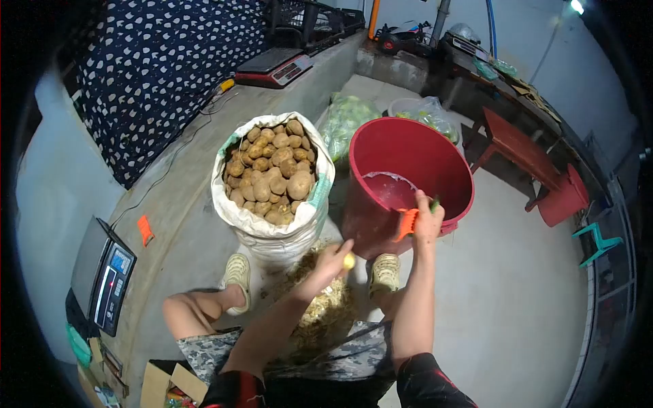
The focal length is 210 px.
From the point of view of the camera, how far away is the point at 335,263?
466 mm

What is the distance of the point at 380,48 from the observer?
1.699 m

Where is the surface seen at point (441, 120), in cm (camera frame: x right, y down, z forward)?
(68.3, -53.0, 114.5)

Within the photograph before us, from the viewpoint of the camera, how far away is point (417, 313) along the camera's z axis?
345 millimetres

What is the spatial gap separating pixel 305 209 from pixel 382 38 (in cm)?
214.9

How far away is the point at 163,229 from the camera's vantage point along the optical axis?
1.659 feet

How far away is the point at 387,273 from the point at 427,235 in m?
0.520

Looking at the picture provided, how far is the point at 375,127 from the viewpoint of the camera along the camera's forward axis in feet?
2.374

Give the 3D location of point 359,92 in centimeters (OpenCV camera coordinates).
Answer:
(23.2, -107.3, 182.7)

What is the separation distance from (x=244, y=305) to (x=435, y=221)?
842 millimetres

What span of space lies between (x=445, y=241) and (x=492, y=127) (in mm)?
846

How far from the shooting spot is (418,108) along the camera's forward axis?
1303 mm

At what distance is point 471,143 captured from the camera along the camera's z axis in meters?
1.554

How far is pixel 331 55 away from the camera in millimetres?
1248

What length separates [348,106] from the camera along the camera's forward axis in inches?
46.28

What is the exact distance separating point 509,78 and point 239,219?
70.39 inches

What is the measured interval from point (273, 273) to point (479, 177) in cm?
181.4

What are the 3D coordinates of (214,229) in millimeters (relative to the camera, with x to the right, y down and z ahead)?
(-479, 108, 723)
